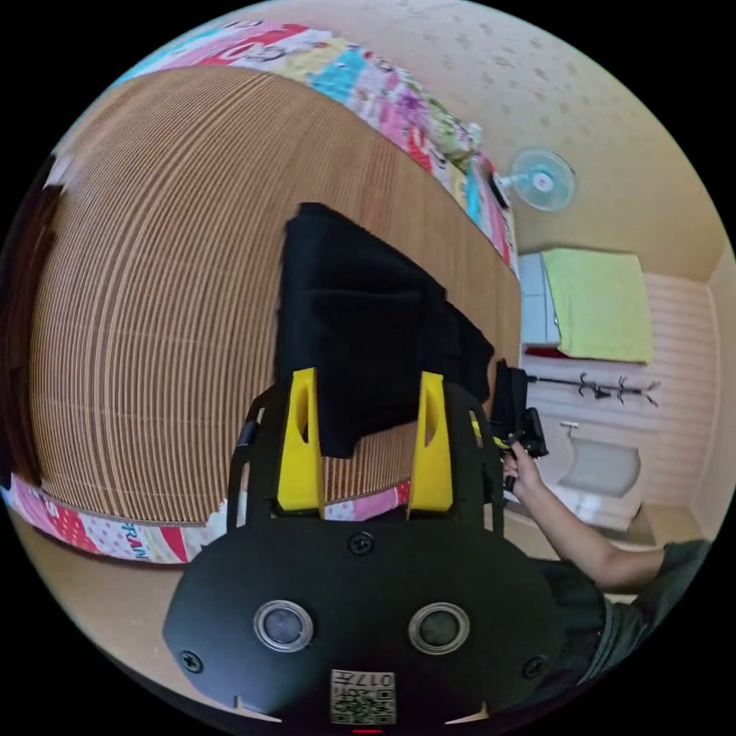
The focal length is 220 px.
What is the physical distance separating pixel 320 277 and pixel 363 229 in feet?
0.453

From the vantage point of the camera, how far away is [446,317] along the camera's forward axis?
421 mm

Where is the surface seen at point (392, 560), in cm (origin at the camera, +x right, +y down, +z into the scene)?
(0.6, 4.6, 4.2)

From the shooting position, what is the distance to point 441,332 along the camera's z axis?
0.410m

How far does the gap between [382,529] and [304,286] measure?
0.244m

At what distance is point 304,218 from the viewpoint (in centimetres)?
22.4

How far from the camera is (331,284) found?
0.802 ft

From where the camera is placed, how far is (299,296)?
229 mm

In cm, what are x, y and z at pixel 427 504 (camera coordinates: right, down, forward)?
(1.8, 4.2, 6.2)

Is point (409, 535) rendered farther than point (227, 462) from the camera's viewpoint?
No

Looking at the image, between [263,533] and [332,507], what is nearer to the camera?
[263,533]

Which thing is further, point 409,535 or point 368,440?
point 368,440

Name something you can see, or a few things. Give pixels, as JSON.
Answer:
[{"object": "ribbed mat", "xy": [153, 307]}, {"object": "patchwork quilt", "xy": [369, 77]}, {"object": "black pants", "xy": [360, 337]}]

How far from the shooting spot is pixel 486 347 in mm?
568

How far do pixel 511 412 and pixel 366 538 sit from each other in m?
0.803

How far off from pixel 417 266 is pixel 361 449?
0.344 metres

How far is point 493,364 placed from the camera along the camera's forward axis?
650 mm

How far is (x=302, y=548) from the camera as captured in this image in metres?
0.044
